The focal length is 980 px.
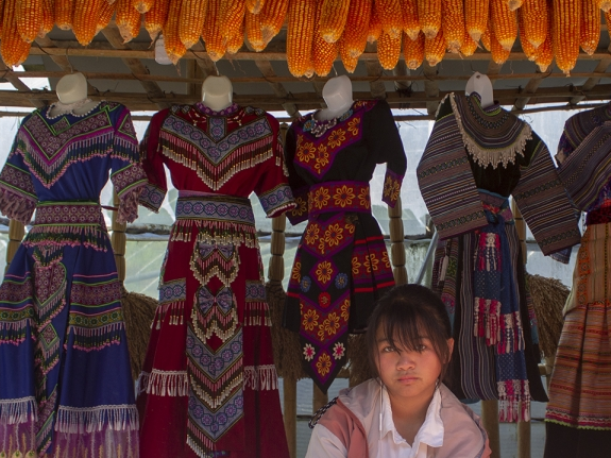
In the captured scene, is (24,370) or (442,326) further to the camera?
(24,370)

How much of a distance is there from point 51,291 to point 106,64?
1.21 meters

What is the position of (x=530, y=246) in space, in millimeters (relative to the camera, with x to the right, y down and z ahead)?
(1559, 117, 6686)

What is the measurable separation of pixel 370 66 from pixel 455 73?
16.7 inches

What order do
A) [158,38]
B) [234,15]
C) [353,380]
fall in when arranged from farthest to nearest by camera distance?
[353,380], [158,38], [234,15]

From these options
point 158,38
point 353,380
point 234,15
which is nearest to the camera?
point 234,15

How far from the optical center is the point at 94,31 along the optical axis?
9.65 feet

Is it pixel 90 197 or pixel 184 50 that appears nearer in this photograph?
pixel 184 50

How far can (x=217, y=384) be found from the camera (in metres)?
3.81

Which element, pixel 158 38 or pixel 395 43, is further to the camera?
pixel 158 38

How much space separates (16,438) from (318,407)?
169cm

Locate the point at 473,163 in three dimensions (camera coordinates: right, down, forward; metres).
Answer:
(0.68, -0.27, 3.93)

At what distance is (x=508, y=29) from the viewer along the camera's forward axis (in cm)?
289

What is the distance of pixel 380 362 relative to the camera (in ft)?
9.80

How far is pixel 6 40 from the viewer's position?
293 cm

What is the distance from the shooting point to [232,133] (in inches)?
155

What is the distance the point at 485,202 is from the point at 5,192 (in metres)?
1.90

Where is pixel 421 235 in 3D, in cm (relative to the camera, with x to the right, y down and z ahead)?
(78, 4, 659)

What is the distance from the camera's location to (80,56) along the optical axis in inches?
174

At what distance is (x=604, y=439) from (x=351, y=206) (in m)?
1.35

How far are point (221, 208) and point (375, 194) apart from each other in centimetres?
274

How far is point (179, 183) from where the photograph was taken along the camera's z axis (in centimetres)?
401

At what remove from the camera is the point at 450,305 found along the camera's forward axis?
3855mm
